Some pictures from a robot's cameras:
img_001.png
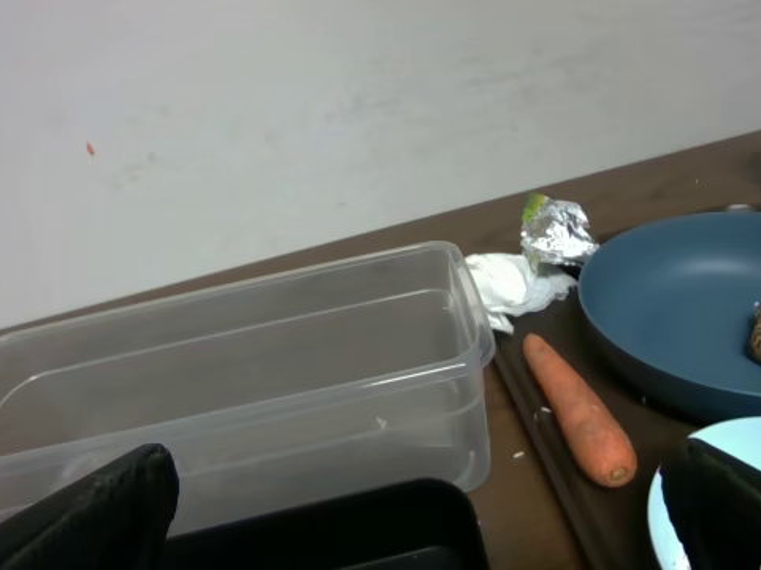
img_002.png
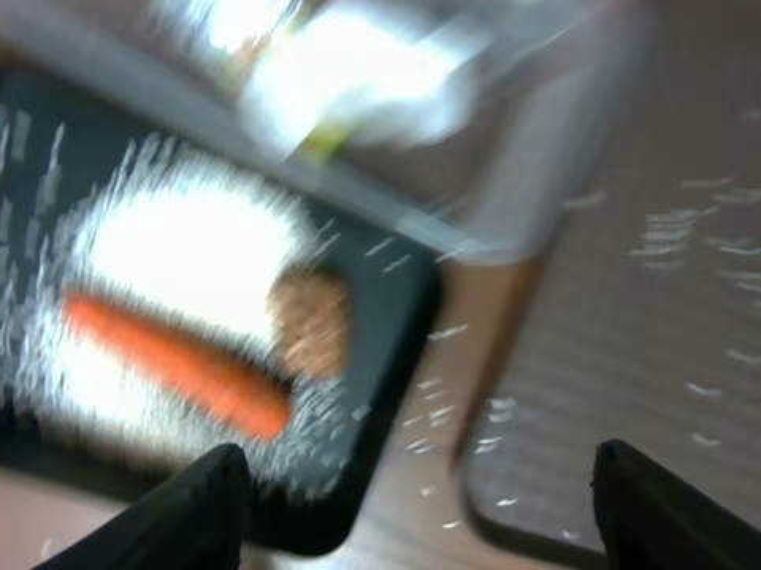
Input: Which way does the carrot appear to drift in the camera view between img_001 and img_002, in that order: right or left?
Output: left
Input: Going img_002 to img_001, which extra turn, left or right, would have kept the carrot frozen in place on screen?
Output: right
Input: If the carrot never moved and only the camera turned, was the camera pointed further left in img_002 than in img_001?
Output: no
